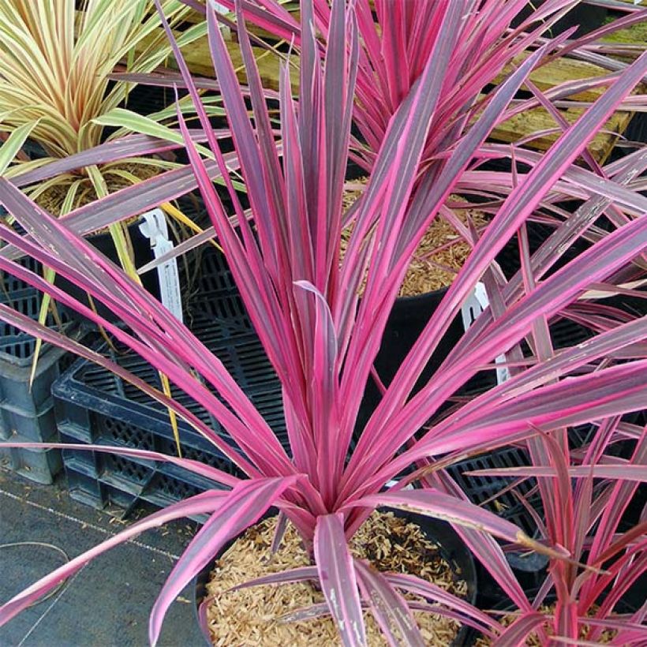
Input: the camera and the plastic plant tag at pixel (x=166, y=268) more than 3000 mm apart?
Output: No.
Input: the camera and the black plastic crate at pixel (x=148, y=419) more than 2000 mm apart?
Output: No.
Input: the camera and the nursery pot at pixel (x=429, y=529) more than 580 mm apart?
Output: Yes.
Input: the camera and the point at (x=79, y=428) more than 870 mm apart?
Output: Yes.
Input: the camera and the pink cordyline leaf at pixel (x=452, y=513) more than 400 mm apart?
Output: Yes.
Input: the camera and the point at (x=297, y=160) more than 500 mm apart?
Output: Yes.
